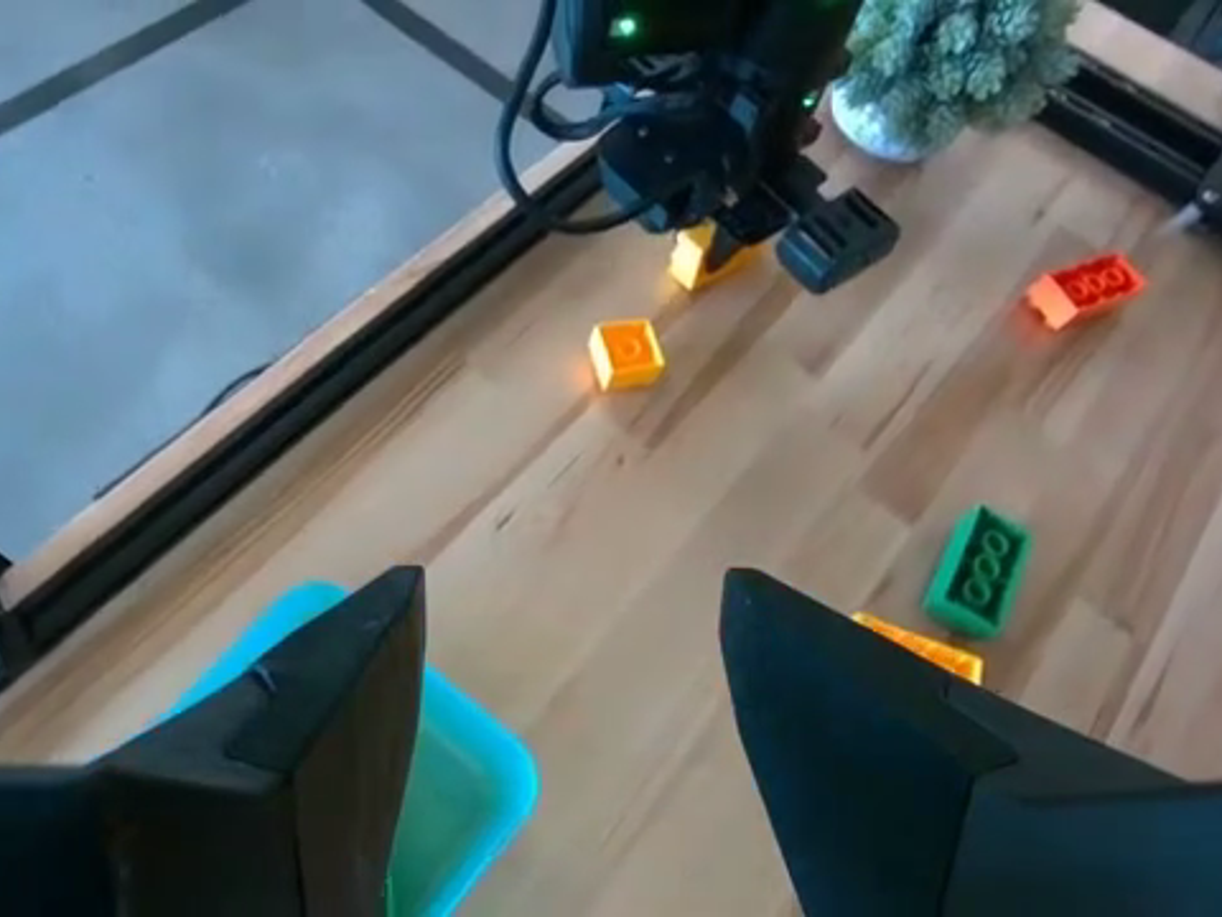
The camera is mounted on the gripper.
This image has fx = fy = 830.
Operator: The yellow block at (691, 276) is the target. Which way does the green block at (968, 597) have to move in the image to reach it, right or left?
Robot: left
Operator: Which side of the image would the green block at (968, 597) move toward on its way to the orange-yellow block at (627, 357), the left or the right?
Robot: left
Operator: Does the red block at (1080, 291) appear to the left or to the right of the yellow block at (691, 276) in the frame?
Robot: right
Operator: quick one: in the image, would the green block at (968, 597) go down or up to get to the orange-yellow block at (627, 357)?
Robot: up
Operator: Which vertical direction in the image is the green block at (968, 597) from the yellow block at (691, 276)? Answer up or down.
Robot: down
Operator: Is the green block at (968, 597) too wide for the fingers, given they open to 90 mm?
Robot: no
